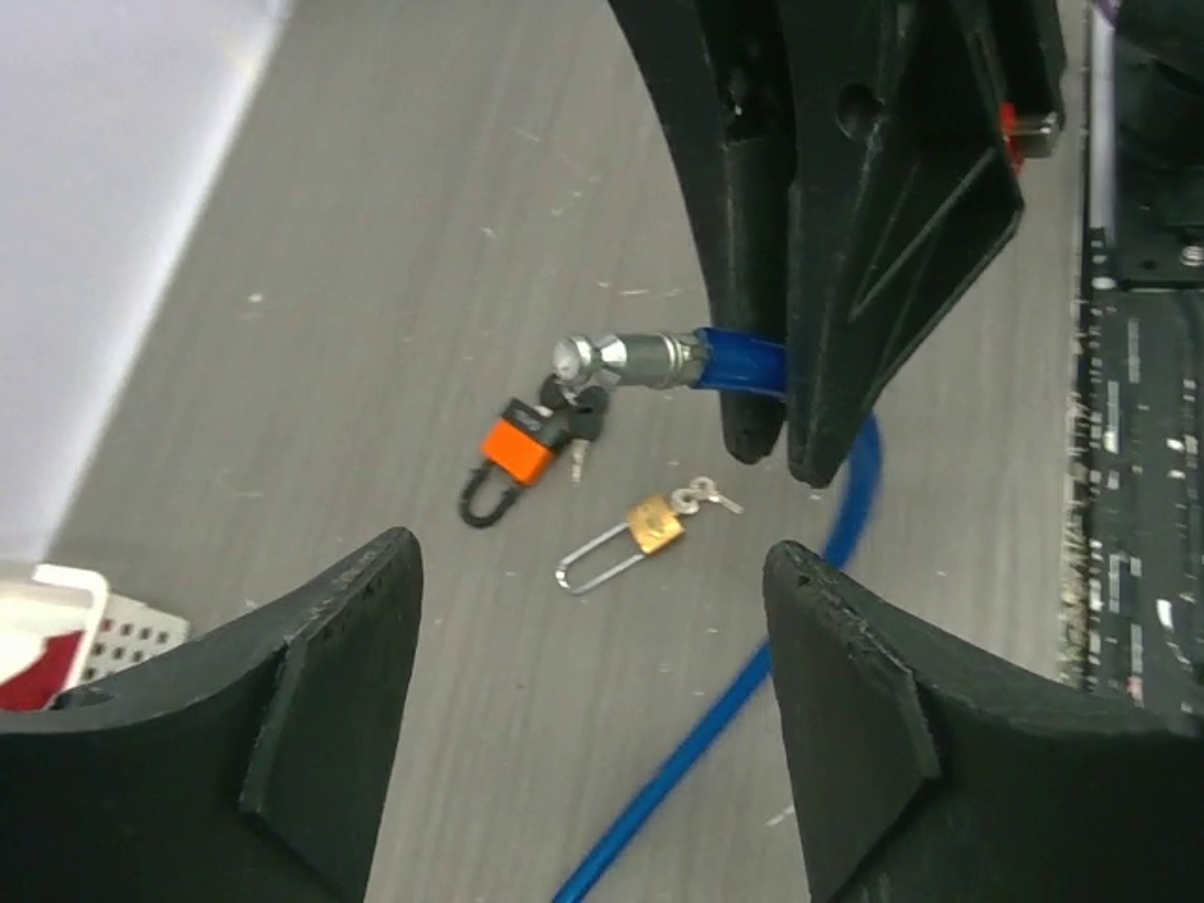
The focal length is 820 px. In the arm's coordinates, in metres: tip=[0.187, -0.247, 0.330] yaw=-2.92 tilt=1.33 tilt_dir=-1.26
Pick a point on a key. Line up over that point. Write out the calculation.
Key: at (586, 422)
Going straight down, the gripper lands at: (796, 740)
Offset right in the picture ≈ -0.109 m
Offset up in the picture ≈ 0.194 m
Picture right, in the arm's axes = (cos(yaw), sin(yaw)) = (cos(-2.92), sin(-2.92)) = (-0.976, -0.220)
Picture up, in the arm's axes = (-sin(yaw), cos(yaw)) = (0.220, -0.976)
Move = offset right × picture right + offset up × picture up = -0.109 × (-0.976, -0.220) + 0.194 × (0.220, -0.976) = (0.149, -0.165) m
Goal = tip + move = (0.187, -0.247) + (0.149, -0.165) = (0.336, -0.412) m
Distance to move = √(0.149² + (-0.165)²) = 0.222 m
Lined up already (within 0.02 m)? 0.222 ≥ 0.02, so no
